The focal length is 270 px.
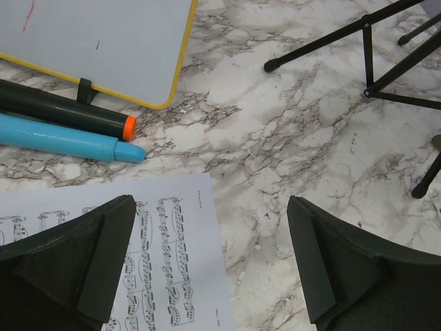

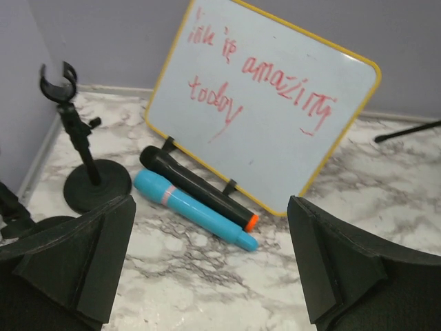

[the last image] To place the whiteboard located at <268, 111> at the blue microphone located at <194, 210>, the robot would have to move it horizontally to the left in the image.
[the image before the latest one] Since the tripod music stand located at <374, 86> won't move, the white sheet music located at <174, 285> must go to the right in the image to meet it.
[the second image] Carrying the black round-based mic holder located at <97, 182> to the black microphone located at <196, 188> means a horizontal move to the right in the frame.
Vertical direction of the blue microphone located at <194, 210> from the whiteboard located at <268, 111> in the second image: down
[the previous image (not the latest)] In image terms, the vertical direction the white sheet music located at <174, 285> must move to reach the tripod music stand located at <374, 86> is up.
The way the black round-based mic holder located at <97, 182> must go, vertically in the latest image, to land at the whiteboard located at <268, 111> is up.
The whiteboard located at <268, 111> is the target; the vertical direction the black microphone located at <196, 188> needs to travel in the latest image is up.
